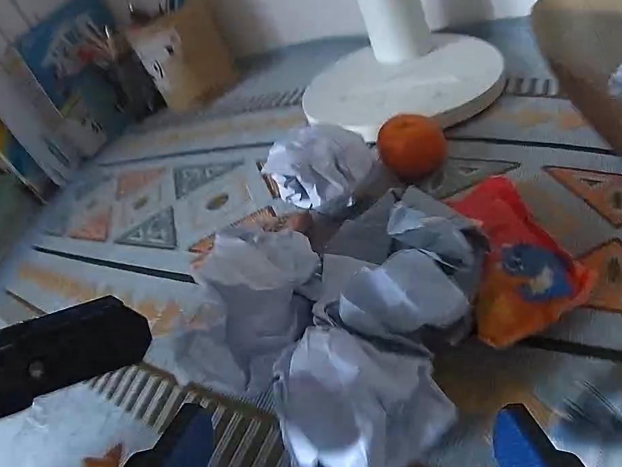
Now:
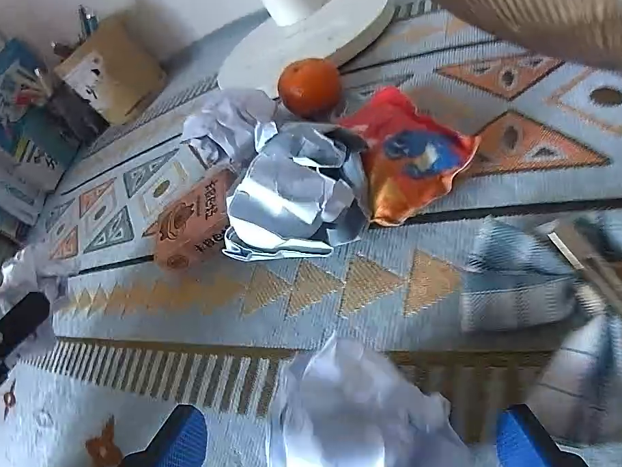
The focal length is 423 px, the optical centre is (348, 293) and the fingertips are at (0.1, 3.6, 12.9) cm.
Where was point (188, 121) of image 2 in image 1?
[275, 149]
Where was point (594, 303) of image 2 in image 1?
out of view
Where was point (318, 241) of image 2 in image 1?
[415, 340]
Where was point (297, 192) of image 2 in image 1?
[423, 294]
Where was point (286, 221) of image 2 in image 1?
[397, 315]
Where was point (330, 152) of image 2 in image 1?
[459, 255]
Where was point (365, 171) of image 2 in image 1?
[481, 280]
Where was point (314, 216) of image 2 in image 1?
[427, 318]
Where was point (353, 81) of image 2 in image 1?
[454, 150]
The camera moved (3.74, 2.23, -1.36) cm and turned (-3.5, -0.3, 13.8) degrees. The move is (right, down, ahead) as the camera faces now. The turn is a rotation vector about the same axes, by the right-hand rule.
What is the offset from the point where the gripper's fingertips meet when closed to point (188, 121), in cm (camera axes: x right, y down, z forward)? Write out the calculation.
Match in image 1: (275, 149)
Lens distortion: too large to triangulate
Depth by eye: about 20.9 cm
Right of the camera: about -8.9 cm
Down from the camera: about -9.6 cm
From the fingertips = (right, down, depth) - fingertips = (-8.9, -9.6, 20.9) - (0.1, 3.6, 12.9) = (-9.0, -13.2, 8.0) cm
If I closed now, would that point be between the fingertips? no
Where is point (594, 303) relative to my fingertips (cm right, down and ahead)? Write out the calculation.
Match in image 1: out of view, so can't triangulate
Depth by eye: about 11.6 cm
Right of the camera: about 7.7 cm
Down from the camera: about 0.3 cm
From the fingertips = (right, down, depth) - fingertips = (7.7, 0.3, 11.6) - (0.1, 3.6, 12.9) = (7.6, -3.3, -1.3) cm
If I closed now, would that point be between the fingertips? no
